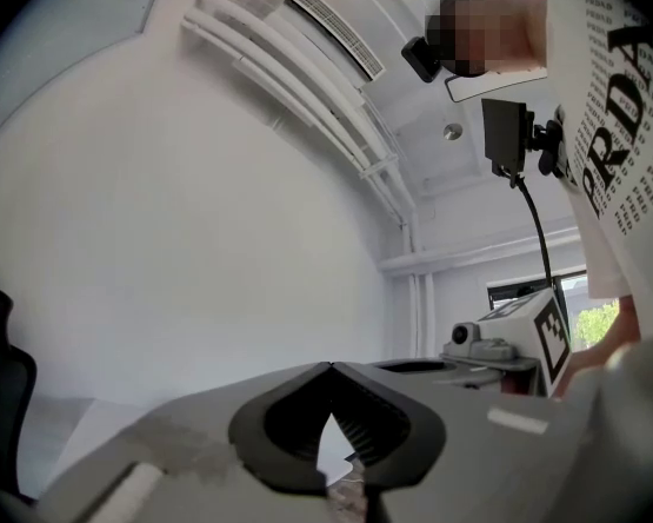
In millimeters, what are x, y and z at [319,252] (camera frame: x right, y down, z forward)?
(-60, -76, 1510)

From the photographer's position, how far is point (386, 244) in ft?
8.504

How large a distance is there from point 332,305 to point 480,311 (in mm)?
1824

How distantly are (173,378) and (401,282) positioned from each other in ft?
8.413

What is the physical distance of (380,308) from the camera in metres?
2.132

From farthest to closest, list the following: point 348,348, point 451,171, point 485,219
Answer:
point 451,171 → point 485,219 → point 348,348

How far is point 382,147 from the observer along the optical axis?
5.289 ft

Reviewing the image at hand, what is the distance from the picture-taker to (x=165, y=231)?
27.84 inches

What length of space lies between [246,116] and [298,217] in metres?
0.997

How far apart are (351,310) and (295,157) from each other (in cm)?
155.9

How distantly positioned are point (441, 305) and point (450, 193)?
1648mm

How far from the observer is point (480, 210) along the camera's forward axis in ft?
6.394

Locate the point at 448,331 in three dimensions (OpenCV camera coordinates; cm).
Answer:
(148.6, 83.6, 181.2)

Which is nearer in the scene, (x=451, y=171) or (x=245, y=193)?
(x=245, y=193)

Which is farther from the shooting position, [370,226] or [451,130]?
[370,226]

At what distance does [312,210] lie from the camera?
1.548m

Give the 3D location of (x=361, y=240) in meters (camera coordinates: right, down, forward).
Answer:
(0.420, -0.246, 2.082)

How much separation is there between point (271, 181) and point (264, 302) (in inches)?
35.14

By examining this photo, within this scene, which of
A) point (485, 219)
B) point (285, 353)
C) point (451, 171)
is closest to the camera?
point (285, 353)

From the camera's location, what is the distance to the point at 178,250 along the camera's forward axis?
744 mm

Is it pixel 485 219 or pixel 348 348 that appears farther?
pixel 485 219

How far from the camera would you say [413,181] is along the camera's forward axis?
2.306m

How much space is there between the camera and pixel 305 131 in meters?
1.722
